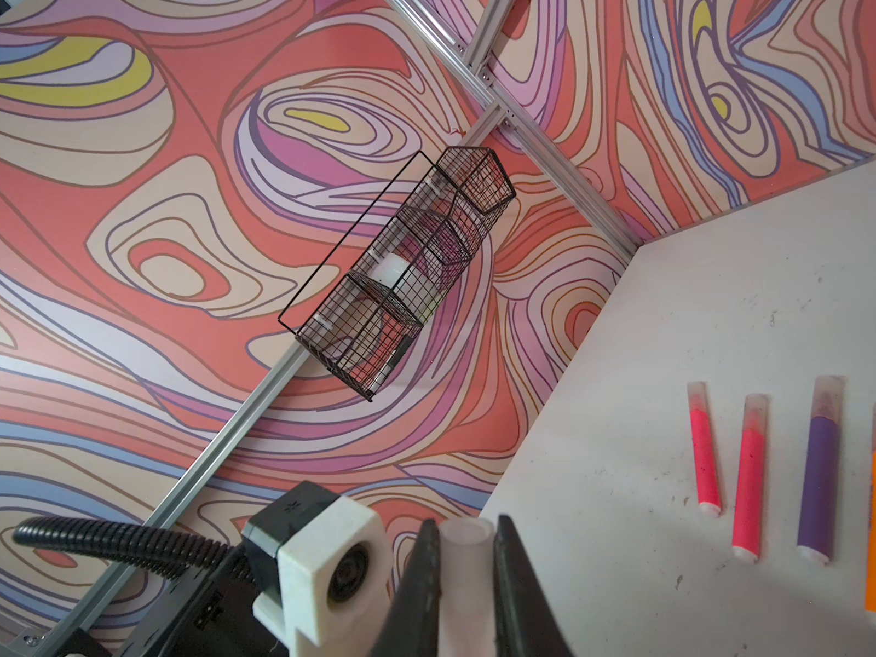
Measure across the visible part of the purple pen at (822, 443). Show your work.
Physical size ≈ 13.7 cm
Edges: (814, 560), (828, 375)
Size in the image = √((828 − 814)² + (560 − 375)²) = 186 px
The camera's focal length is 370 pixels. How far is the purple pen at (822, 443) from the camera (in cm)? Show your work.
Distance = focal length × physical size ÷ size in the image = 370 × 13.7 ÷ 186 = 27.3 cm
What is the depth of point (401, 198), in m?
0.645
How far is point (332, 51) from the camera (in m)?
0.633
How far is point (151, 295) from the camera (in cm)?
53.3
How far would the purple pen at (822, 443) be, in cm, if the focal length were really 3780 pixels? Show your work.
Distance = focal length × physical size ÷ size in the image = 3780 × 13.7 ÷ 186 = 278.4 cm
